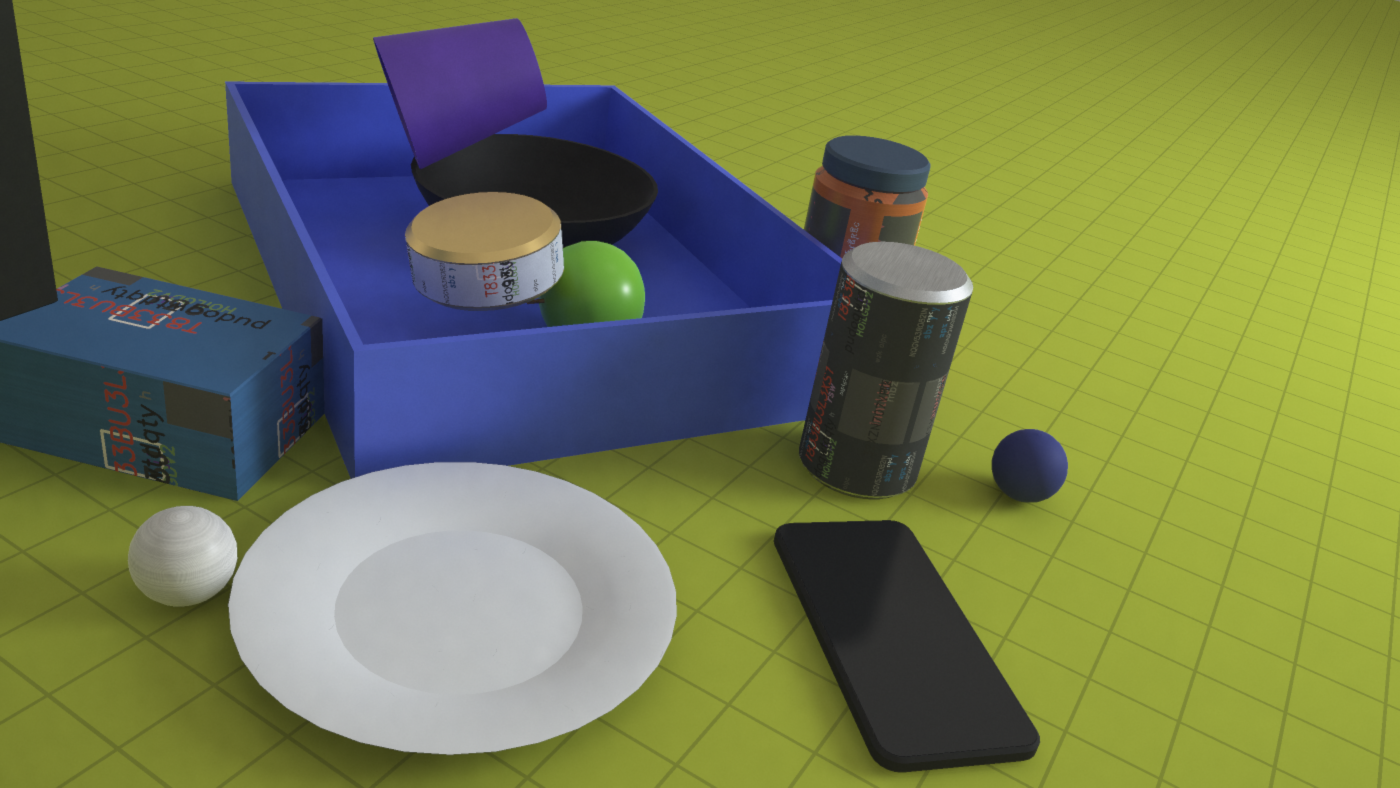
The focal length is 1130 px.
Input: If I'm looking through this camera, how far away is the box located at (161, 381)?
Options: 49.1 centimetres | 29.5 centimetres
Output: 49.1 centimetres
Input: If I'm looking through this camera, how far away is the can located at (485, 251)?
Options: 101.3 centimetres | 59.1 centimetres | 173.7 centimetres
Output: 59.1 centimetres
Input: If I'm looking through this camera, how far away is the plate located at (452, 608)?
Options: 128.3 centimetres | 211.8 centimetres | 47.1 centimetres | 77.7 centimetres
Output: 47.1 centimetres
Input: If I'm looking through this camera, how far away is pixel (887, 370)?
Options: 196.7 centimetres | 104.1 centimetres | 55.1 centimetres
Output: 55.1 centimetres
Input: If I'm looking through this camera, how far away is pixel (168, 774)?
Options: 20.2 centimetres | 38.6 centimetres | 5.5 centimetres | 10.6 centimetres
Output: 38.6 centimetres
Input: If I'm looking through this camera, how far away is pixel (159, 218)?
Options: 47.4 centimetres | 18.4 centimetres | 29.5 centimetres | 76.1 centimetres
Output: 76.1 centimetres
